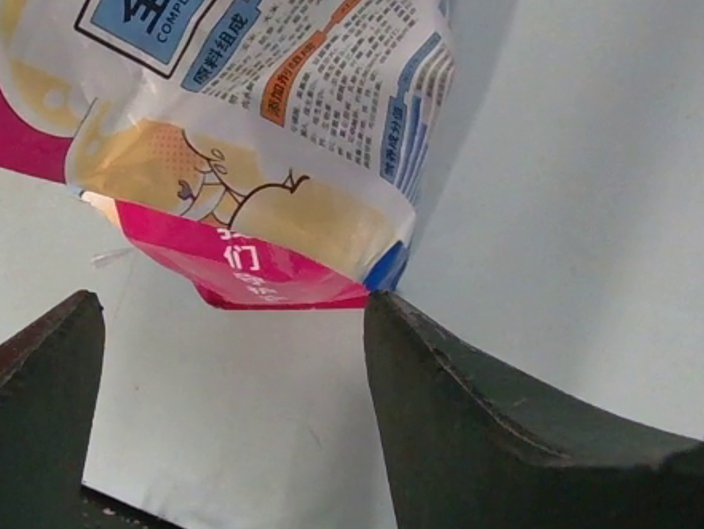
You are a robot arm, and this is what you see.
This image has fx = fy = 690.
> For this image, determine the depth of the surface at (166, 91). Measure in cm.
19.6
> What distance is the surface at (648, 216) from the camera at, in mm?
399
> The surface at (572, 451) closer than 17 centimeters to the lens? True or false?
true
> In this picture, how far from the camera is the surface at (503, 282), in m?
0.406
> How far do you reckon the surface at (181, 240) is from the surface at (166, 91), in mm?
117
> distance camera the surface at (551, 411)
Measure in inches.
3.4
